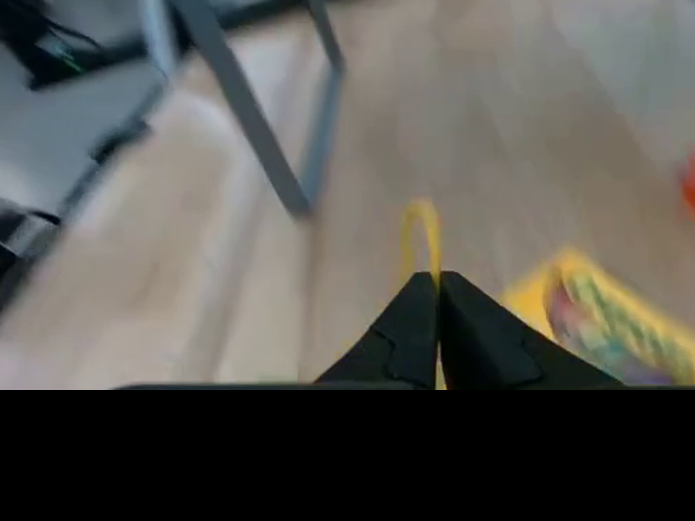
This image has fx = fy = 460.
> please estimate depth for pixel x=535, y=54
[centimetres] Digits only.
34.0
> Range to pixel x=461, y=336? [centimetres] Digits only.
7.6
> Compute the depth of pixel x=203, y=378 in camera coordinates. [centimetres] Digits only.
22.5
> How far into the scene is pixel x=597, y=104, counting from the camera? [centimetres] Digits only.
27.2
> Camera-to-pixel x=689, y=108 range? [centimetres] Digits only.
24.2
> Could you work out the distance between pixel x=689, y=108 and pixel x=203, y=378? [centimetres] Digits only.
30.3
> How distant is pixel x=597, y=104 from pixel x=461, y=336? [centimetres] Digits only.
25.4
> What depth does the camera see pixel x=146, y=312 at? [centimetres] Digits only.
27.6
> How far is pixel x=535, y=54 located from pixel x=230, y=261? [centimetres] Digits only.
27.0
